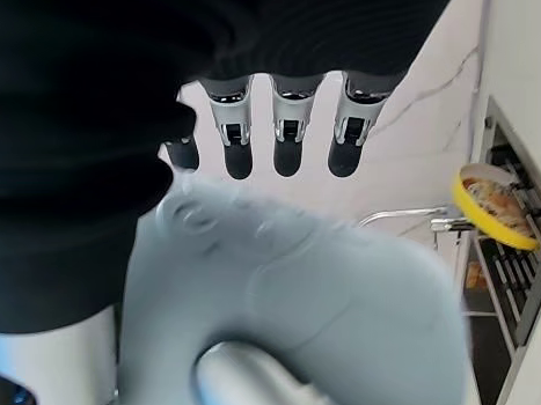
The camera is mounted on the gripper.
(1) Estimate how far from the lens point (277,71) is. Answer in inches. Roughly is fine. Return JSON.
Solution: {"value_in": 3}
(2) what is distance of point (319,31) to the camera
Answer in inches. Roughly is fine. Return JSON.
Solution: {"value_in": 3}
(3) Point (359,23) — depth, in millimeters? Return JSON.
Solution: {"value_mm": 75}
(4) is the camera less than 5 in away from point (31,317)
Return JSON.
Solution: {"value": true}
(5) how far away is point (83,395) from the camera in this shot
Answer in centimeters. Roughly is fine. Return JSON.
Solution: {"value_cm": 7}
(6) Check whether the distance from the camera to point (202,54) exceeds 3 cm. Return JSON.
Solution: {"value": true}
